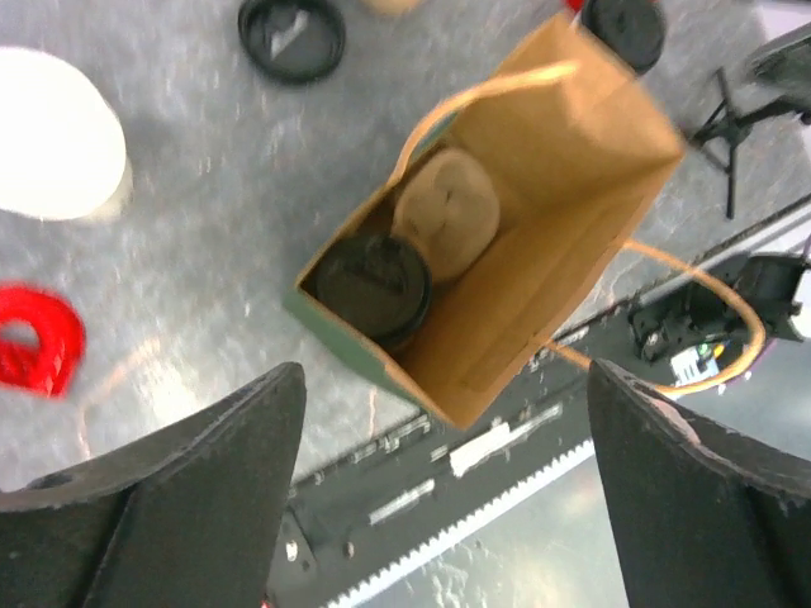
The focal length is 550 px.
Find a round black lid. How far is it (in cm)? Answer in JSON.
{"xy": [290, 31], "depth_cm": 49.7}
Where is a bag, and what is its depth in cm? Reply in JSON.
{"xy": [563, 127], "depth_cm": 36.7}
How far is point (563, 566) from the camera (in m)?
0.594
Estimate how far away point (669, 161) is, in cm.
33.0
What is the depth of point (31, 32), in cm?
44.2
